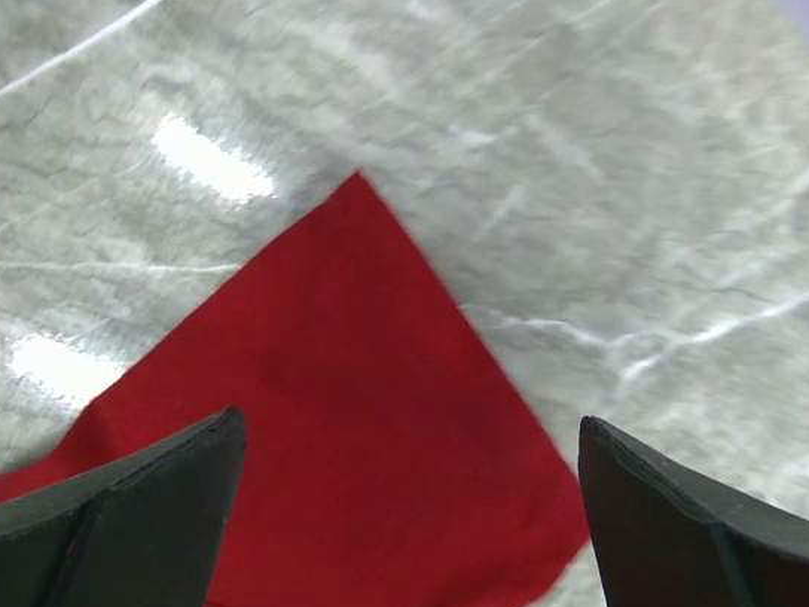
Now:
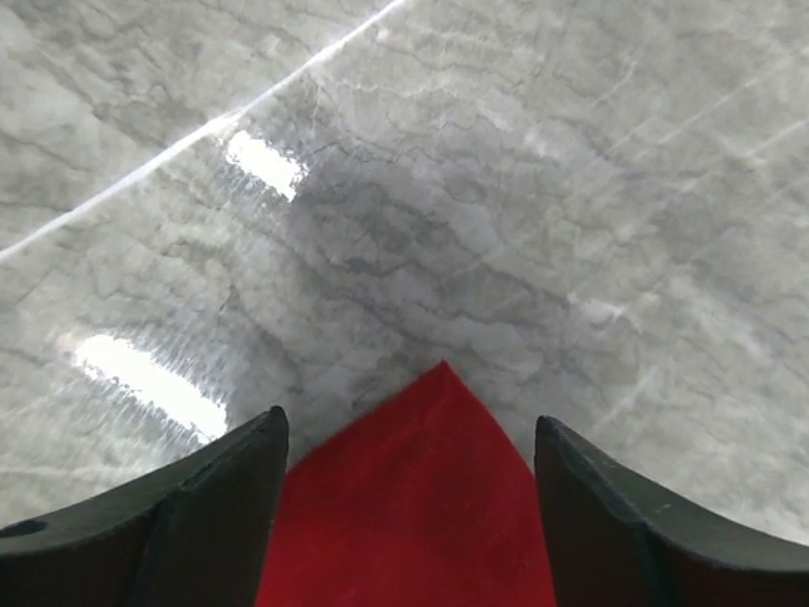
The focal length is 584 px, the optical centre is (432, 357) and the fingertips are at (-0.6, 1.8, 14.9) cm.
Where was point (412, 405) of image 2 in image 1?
[336, 209]
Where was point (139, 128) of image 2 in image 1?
out of view
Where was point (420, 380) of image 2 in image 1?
[341, 188]
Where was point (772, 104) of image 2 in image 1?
out of view
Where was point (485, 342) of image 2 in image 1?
[390, 162]
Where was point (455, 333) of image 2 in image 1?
[367, 155]
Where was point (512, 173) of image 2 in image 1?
[402, 31]
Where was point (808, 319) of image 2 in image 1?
[631, 149]
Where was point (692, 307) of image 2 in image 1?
[543, 138]
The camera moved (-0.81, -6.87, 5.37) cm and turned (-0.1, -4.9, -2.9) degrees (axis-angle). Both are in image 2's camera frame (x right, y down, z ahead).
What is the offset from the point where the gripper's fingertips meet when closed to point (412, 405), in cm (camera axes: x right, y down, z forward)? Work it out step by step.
In image 1: (336, 209)
Lens distortion: small
With the camera's turn undone = (336, 209) rotated by (0.1, 4.9, 2.9) degrees = (394, 206)
Shift in y = 206 - 405 = -199 px
Pixels from centre = 206 - 357 = -151 px
Depth = (focal length · move down - pixels from centre · move ahead) / shift = (584 · (-6.87) - (-151) · 5.37) / (-199) = (-4012.08 - (-810.87)) / (-199) = -3201.21 / (-199) = 16.1 cm
Right of the camera = (x - centre x) · depth / focal length = (412 - 432) · 16.1 / 584 = -0.6 cm
Down from the camera = (y - centre y) · depth / focal length = (405 - 357) · 16.1 / 584 = 1.3 cm
Offset = (right, down, depth) - fingertips = (-0.6, 1.3, 16.1) - (-0.6, 1.8, 14.9) = (0.0, -0.5, 1.2) cm
If I closed now, would that point be between the fingertips? maybe
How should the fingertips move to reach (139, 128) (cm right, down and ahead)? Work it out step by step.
In image 1: out of view, so can't triangulate
Estimated depth ≈ 13.8 cm
Right of the camera = (x - centre x) · depth / focal length = (139 - 432) · 13.8 / 584 = -6.9 cm
Down from the camera = (y - centre y) · depth / focal length = (128 - 357) · 13.8 / 584 = -5.4 cm
Offset = (right, down, depth) - fingertips = (-6.9, -5.4, 13.8) - (-0.6, 1.8, 14.9) = (-6.3, -7.2, -1.1) cm
If I closed now, would that point be between the fingertips? no
